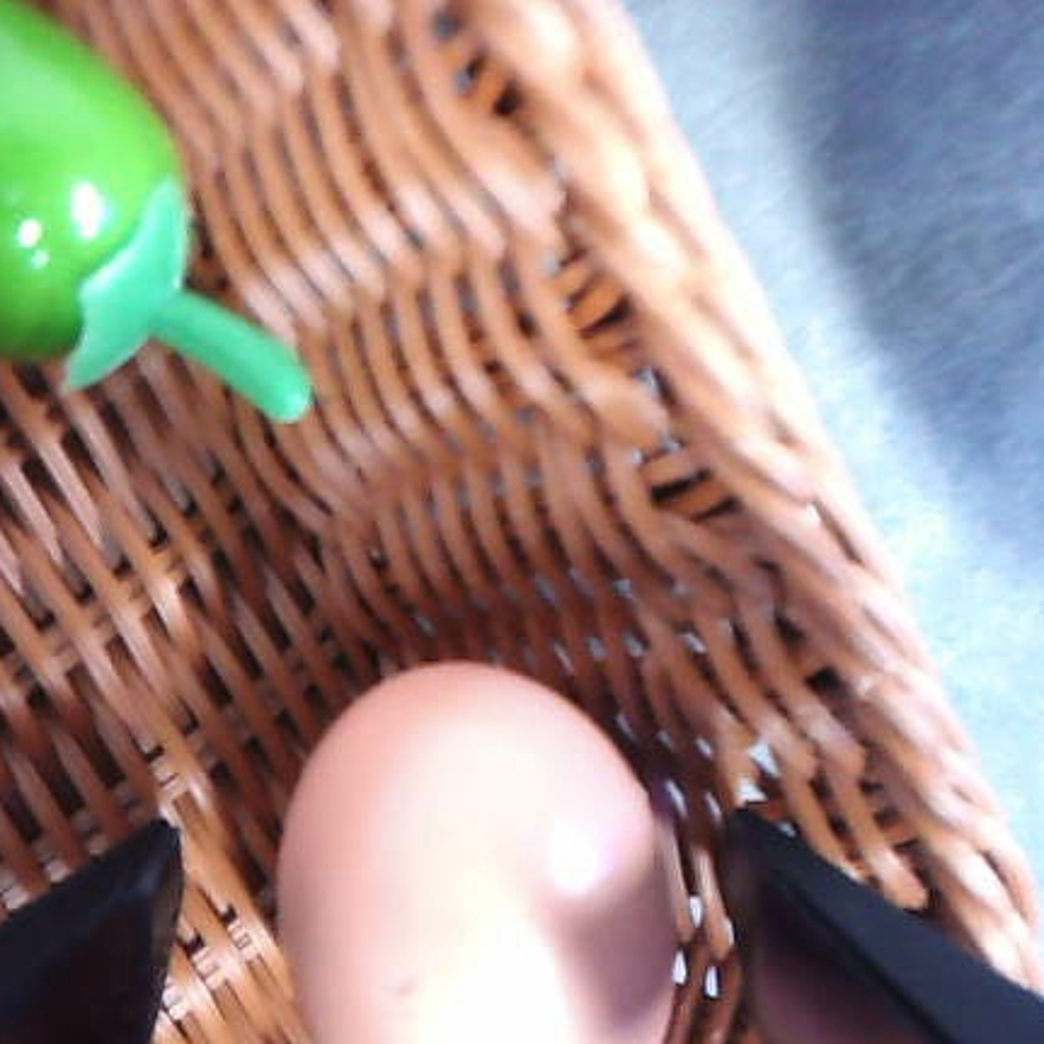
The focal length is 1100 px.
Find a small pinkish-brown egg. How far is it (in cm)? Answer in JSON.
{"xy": [475, 907], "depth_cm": 10.9}
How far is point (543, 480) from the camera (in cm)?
11.7
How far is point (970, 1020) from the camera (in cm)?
8.1
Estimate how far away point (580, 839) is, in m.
0.113
